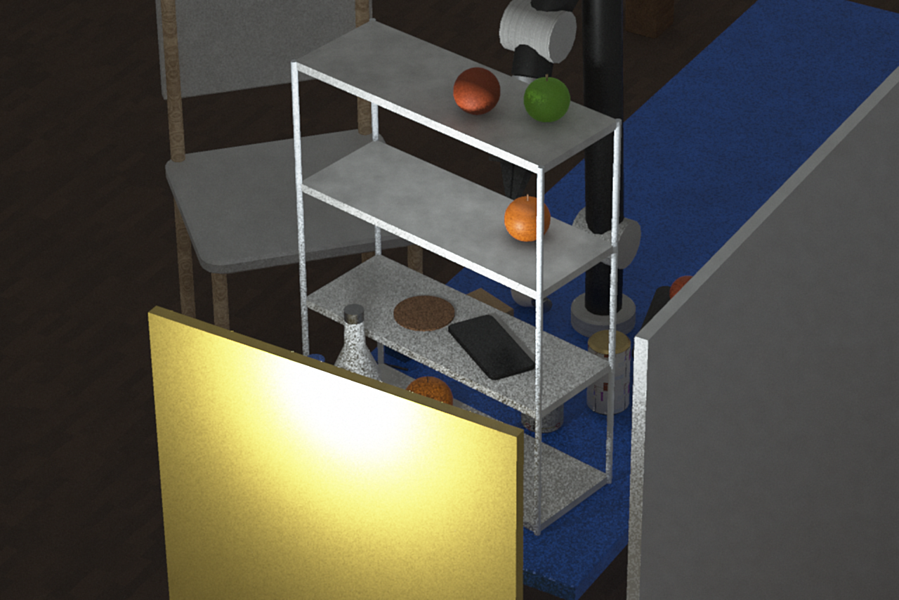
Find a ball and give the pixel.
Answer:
(476, 90)

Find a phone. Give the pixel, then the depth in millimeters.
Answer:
[491, 347], 4425 millimeters

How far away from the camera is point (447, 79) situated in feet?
14.045

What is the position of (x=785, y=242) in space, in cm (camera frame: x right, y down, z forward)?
(49.0, -8.3, 435.3)

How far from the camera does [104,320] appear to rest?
6.240 meters

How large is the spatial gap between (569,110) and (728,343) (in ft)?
1.333

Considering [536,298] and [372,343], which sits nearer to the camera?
[536,298]

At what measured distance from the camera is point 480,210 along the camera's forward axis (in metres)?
4.373

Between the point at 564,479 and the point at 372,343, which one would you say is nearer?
the point at 564,479

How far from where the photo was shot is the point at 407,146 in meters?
6.834

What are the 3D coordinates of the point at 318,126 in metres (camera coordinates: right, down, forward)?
(-0.303, -0.401, 6.914)

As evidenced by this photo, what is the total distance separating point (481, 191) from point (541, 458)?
43.4cm

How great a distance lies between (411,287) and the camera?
4580 mm

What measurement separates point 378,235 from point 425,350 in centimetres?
28.0

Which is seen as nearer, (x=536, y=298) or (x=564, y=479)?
(x=536, y=298)

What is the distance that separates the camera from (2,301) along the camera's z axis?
20.683 feet

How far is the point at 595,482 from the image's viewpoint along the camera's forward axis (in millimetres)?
4500

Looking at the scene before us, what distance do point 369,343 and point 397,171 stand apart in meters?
1.715

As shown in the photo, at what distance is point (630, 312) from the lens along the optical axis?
4.847 m
